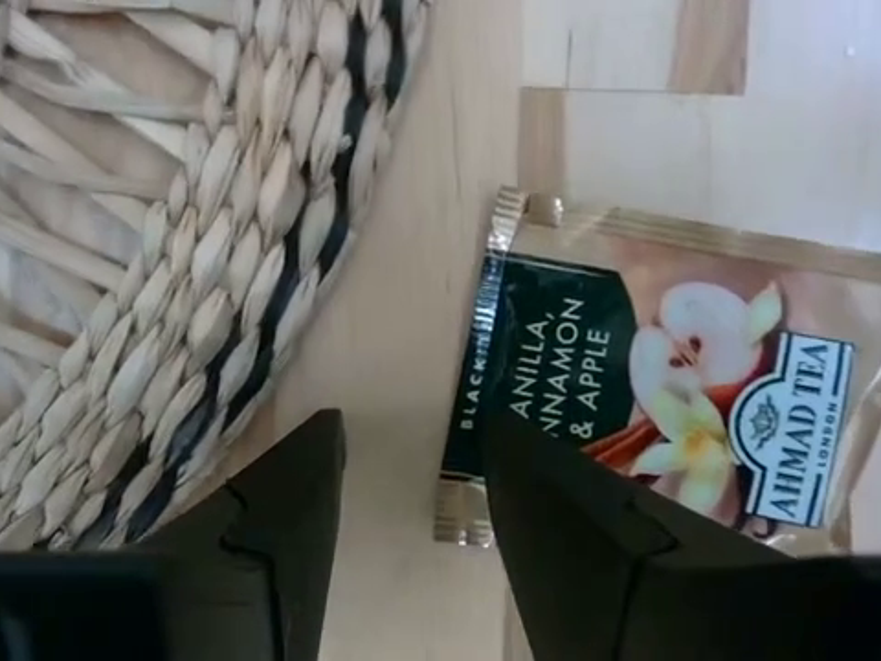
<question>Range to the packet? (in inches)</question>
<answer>The packet sits about 3.9 inches away.</answer>
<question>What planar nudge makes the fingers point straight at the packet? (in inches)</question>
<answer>1.8 inches right and 0.8 inches up.</answer>
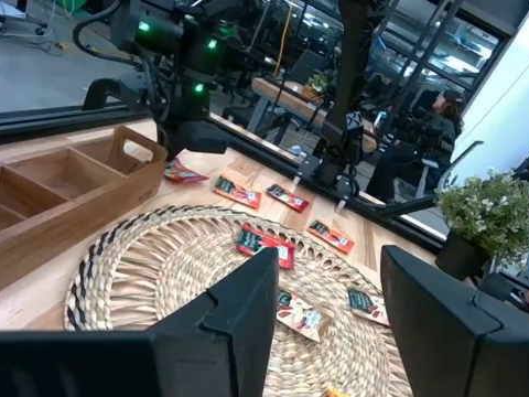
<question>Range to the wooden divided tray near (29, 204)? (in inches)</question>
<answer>The wooden divided tray sits about 12.5 inches away.</answer>
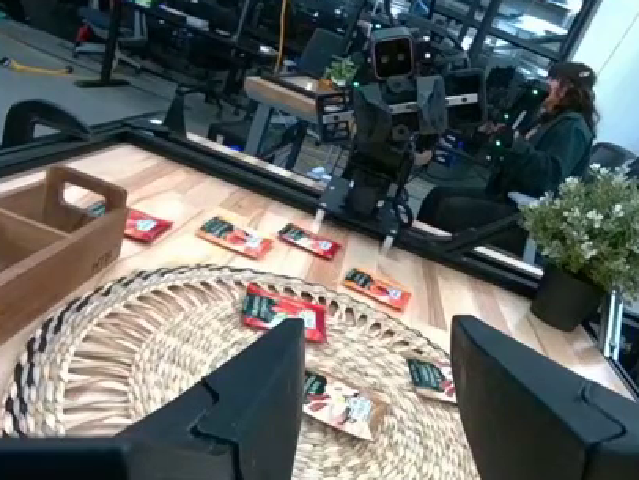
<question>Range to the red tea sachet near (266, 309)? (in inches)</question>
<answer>The red tea sachet near (266, 309) sits about 17.7 inches away.</answer>
